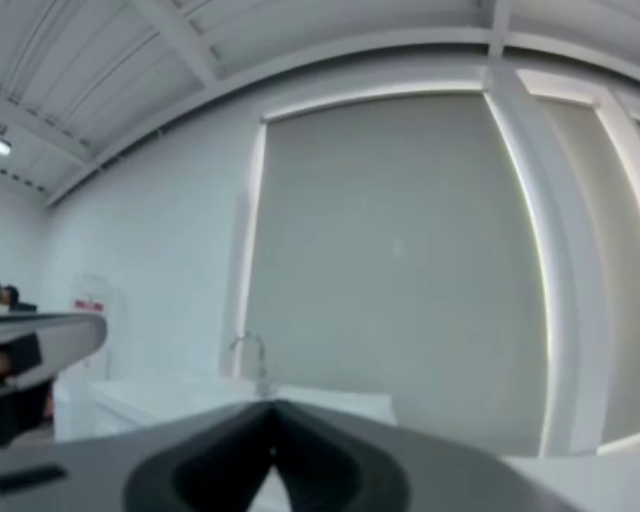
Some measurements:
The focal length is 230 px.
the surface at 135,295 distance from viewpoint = 1.204 m.
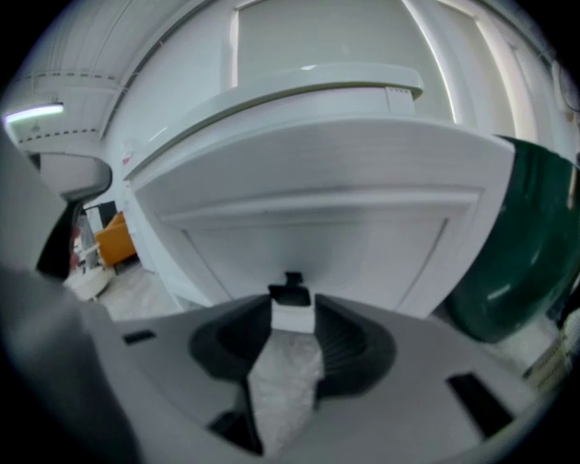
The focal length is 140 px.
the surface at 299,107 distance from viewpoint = 0.185 m.
